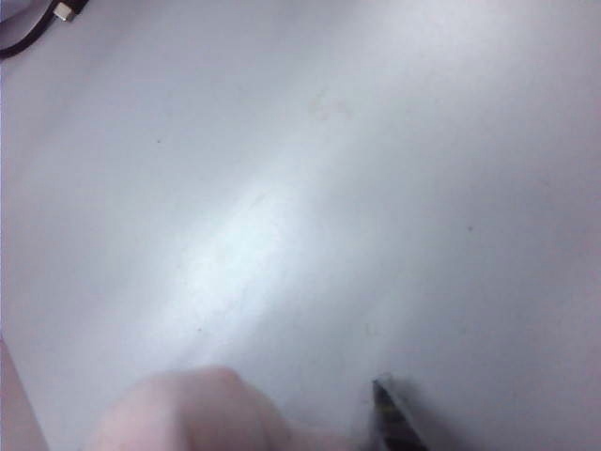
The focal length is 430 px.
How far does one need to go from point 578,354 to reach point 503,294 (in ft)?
0.061

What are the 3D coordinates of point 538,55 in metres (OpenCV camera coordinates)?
(0.060, -0.043, 0.111)

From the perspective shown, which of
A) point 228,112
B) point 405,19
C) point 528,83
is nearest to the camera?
point 528,83

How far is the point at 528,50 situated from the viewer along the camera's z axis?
0.112 metres

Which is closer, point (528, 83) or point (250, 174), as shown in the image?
point (528, 83)

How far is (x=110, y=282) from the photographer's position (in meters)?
0.160

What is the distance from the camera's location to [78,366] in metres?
0.156

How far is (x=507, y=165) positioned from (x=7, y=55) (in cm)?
28.4

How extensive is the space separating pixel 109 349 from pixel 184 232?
0.049m

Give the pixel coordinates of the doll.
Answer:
[188,413]

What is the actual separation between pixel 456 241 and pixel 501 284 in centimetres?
1.4

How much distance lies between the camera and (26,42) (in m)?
0.247

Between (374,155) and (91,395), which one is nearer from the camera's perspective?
(374,155)

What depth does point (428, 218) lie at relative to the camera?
0.368ft

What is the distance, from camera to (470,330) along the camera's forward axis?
10.0 centimetres

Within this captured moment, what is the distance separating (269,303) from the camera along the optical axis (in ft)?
0.416

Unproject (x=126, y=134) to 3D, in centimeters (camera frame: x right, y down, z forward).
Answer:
(-7.5, -3.8, 18.0)

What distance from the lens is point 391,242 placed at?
115 millimetres
